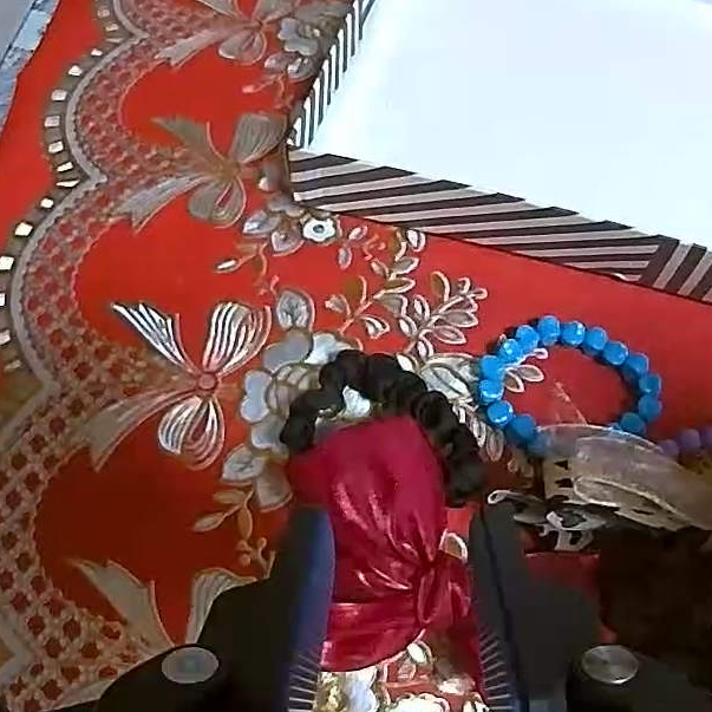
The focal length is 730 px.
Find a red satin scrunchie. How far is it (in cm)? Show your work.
Pixel: (399, 589)
Endpoints: (358, 424), (401, 651)
Size in pixels = sqrt((401 - 358)**2 + (651 - 424)**2) = 231 px
True size ~ 7.3 cm
Depth = focal length * true size / size in pixels = 730 * 7.3 / 231 = 23.1 cm
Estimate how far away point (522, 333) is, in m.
0.268
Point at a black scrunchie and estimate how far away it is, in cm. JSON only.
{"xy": [392, 392], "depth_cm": 25.0}
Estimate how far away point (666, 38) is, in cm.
36.2
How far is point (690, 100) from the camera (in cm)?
34.0
